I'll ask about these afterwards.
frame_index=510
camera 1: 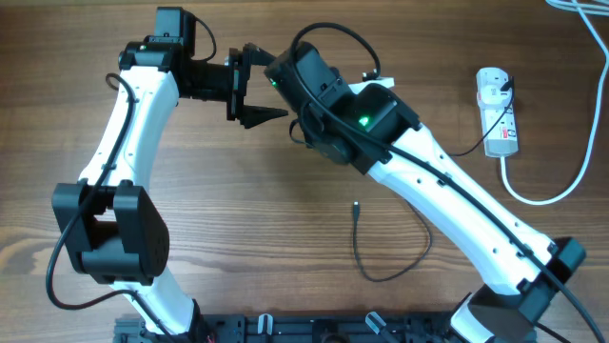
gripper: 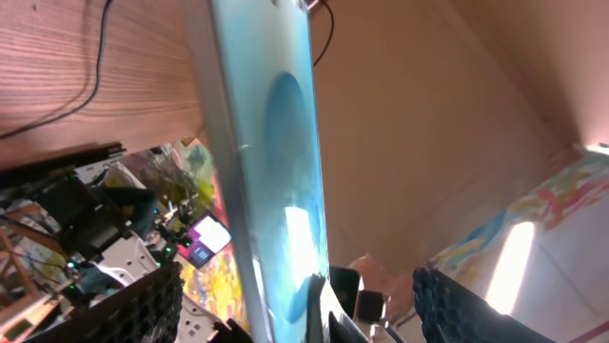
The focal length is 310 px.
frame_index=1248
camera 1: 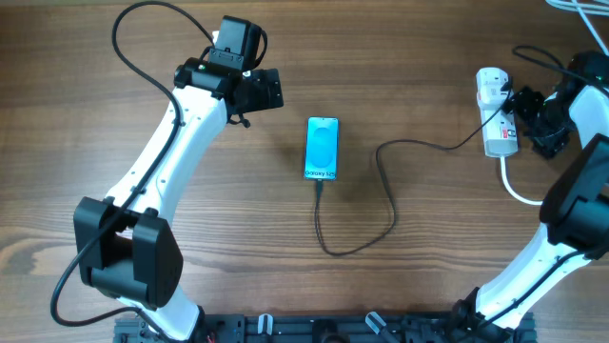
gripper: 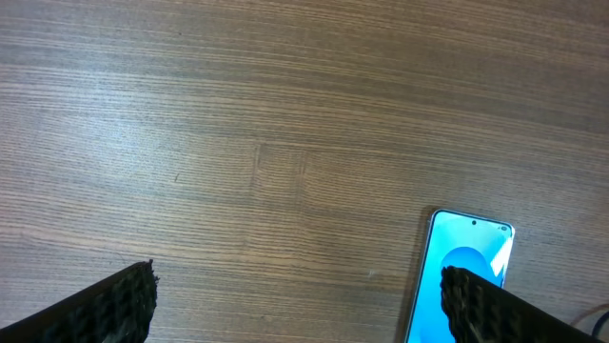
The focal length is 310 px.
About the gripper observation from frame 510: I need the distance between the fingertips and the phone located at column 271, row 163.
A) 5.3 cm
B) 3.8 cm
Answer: B)
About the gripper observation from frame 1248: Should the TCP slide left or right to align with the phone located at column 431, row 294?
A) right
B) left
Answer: A)
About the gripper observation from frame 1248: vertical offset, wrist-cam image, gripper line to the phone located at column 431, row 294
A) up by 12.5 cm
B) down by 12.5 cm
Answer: B)
